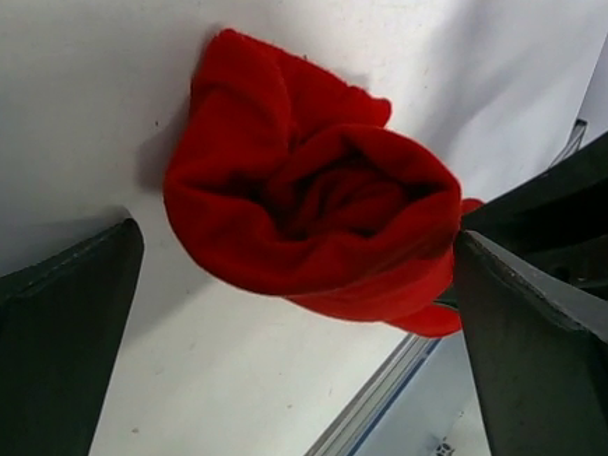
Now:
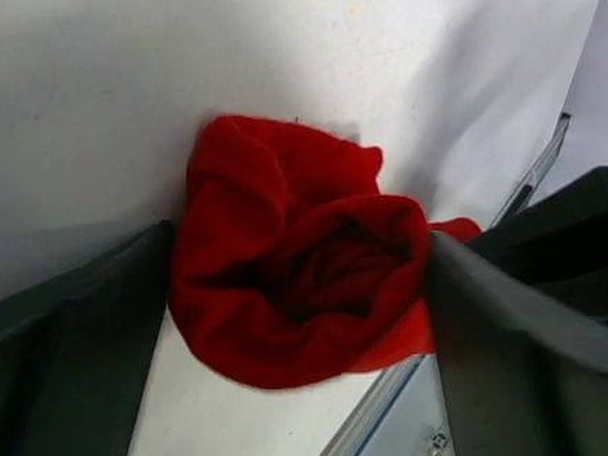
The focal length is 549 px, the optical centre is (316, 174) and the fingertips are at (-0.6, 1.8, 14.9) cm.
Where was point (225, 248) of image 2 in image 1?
[227, 157]
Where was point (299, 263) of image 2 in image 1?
[299, 187]
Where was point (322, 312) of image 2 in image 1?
[326, 231]
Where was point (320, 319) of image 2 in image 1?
[325, 236]
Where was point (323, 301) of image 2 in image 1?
[327, 225]
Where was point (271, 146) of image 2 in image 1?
[278, 64]
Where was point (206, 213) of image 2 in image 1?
[208, 122]
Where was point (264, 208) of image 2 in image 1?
[268, 122]
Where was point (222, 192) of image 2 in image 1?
[227, 103]
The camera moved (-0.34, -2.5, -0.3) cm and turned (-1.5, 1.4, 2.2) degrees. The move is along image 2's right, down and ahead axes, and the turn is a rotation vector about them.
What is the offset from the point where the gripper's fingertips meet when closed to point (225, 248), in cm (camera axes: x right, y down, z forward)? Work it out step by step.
In image 1: (227, 157)
Lens distortion: small
Without the rotation = (227, 157) rotated by (1.5, -1.4, -2.2) degrees = (212, 146)
Shift in y = 146 - 248 = -102 px
Pixels from centre = 146 - 174 = -28 px
Depth = (focal length * move down - pixels from centre * move ahead) / shift = (549 * (-2.5) - (-28) * (-0.3)) / (-102) = (-1372.5 - 8.4) / (-102) = -1380.9 / (-102) = 13.5 cm
Right of the camera = (x - centre x) * depth / focal length = (225 - 316) * 13.5 / 549 = -2.2 cm
Down from the camera = (y - centre y) * depth / focal length = (248 - 174) * 13.5 / 549 = 1.8 cm
Offset = (right, down, depth) - fingertips = (-2.2, 1.8, 13.5) - (-0.6, 1.8, 14.9) = (-1.6, 0.0, -1.4) cm
Between the fingers? maybe
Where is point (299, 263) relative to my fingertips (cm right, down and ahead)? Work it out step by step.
In image 1: (299, 187)
Lens distortion: small
Without the rotation = (299, 187) rotated by (1.5, -1.4, -2.2) degrees = (286, 174)
Shift in y = 174 - 263 = -89 px
Pixels from centre = 174 - 174 = 0 px
Depth = (focal length * move down - pixels from centre * move ahead) / shift = (549 * (-2.5) - 0 * (-0.3)) / (-89) = (-1372.5 - 0) / (-89) = -1372.5 / (-89) = 15.4 cm
Right of the camera = (x - centre x) * depth / focal length = (299 - 316) * 15.4 / 549 = -0.5 cm
Down from the camera = (y - centre y) * depth / focal length = (263 - 174) * 15.4 / 549 = 2.5 cm
Offset = (right, down, depth) - fingertips = (-0.5, 2.5, 15.4) - (-0.6, 1.8, 14.9) = (0.1, 0.7, 0.5) cm
Between the fingers? yes
